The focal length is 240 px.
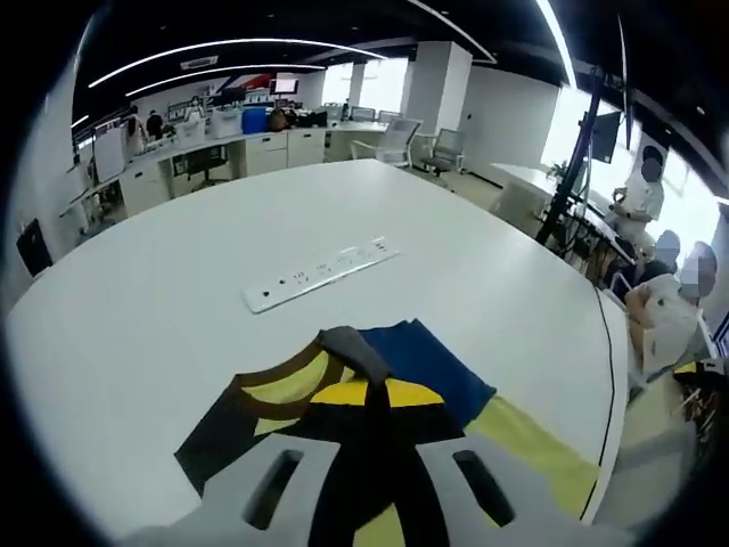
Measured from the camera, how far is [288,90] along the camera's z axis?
350.3cm

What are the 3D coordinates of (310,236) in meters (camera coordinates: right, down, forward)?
(-0.127, -0.077, 0.459)

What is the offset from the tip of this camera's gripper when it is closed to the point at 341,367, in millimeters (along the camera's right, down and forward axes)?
(-35, 52, 130)

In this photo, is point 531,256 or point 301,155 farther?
point 301,155

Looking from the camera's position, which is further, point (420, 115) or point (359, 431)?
point (420, 115)

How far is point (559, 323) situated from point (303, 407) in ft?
1.491

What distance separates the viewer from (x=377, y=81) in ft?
15.082

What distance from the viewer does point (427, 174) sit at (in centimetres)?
353.2

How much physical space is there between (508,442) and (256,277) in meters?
0.419

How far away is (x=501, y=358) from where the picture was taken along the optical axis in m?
0.291

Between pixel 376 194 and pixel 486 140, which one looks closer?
pixel 376 194

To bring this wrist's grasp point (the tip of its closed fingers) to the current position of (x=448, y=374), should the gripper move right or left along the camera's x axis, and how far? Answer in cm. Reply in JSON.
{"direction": "right", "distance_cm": 8.8}

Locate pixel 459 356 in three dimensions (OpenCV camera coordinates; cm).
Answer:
(11.1, 10.5, 28.9)

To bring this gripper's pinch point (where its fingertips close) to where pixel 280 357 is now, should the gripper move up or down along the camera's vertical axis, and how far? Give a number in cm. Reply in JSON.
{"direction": "down", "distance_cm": 4.5}

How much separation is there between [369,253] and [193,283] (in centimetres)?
32.0

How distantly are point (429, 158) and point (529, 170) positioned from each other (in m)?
1.433

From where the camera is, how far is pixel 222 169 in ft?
8.192

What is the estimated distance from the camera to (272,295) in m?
0.327

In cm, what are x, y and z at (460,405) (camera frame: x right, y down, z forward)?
(9.4, 14.2, 22.5)

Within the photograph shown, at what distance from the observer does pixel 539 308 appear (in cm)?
38.3

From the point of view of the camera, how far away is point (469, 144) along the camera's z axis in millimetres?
4108

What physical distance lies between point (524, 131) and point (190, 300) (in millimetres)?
4986

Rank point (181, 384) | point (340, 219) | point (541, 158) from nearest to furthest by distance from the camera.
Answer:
point (181, 384) < point (340, 219) < point (541, 158)

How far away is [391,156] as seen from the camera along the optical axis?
2063 millimetres

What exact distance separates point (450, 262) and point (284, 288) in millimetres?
308

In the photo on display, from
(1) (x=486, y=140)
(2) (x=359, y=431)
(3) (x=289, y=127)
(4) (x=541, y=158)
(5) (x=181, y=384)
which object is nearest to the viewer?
(2) (x=359, y=431)

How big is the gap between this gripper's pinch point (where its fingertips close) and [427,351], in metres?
0.173
